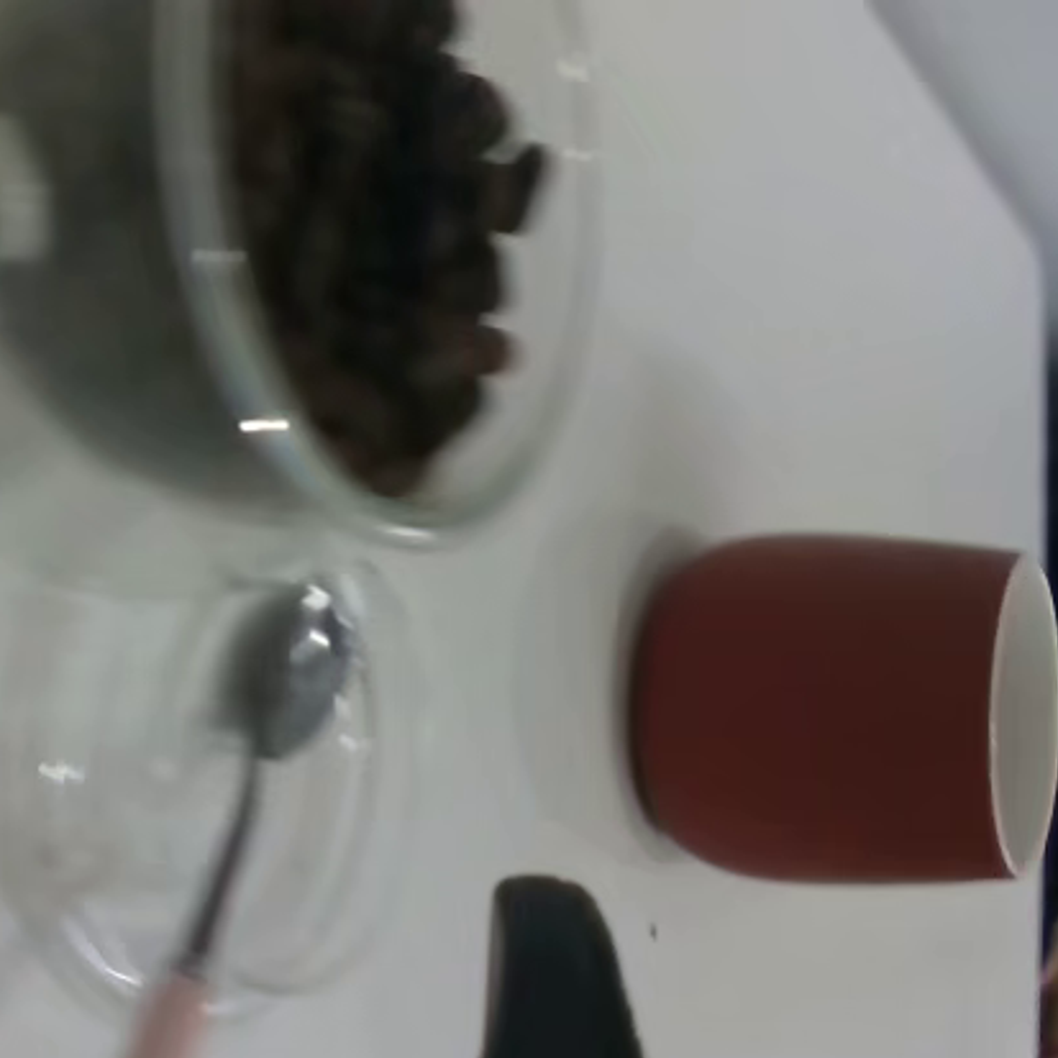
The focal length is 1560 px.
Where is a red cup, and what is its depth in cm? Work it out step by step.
Pixel: (844, 698)
Edges: (840, 878), (851, 538)
Size in pixels = √((851 - 840)² + (878 - 538)²) = 340 px
Actual size ≈ 8.5 cm
Depth = focal length · actual size / size in pixels = 1560 · 8.5 / 340 = 39.0 cm
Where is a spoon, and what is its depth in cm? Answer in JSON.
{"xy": [293, 664], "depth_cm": 29.0}
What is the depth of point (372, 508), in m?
0.17
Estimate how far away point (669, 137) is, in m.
0.44
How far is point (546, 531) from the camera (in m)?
0.38
